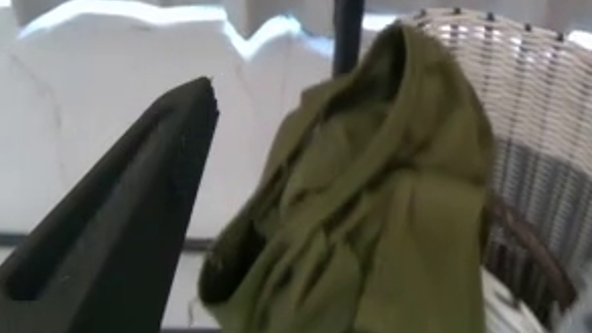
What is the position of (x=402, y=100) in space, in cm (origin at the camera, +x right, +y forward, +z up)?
(6.6, 39.9, 4.0)

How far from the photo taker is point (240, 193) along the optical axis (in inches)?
40.99

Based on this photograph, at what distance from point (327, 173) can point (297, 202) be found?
0.03 m

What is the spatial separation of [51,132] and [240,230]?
73.7 centimetres

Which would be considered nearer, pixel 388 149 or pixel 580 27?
pixel 388 149

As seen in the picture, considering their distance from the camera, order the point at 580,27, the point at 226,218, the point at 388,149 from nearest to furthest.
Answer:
the point at 388,149 < the point at 226,218 < the point at 580,27

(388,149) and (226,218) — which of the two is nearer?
(388,149)

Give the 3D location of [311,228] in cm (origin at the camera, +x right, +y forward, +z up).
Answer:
(1.1, 42.8, -3.9)

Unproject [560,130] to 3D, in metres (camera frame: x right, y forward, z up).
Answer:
(0.277, 0.656, 0.036)

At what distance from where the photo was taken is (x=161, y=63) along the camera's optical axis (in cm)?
124.9

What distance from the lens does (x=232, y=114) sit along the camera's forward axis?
3.801 ft

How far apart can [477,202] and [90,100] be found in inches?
37.00

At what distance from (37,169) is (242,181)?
0.30 m

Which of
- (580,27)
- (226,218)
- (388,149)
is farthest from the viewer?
(580,27)

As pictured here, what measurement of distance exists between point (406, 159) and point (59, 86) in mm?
930

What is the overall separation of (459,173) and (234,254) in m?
0.17

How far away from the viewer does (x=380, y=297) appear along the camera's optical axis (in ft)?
1.33

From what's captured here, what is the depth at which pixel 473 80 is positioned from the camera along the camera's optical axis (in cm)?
67.1

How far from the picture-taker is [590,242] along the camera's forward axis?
0.69 m

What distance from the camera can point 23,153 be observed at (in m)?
1.09

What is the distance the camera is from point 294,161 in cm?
46.3

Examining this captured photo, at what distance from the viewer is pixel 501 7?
128.3 cm
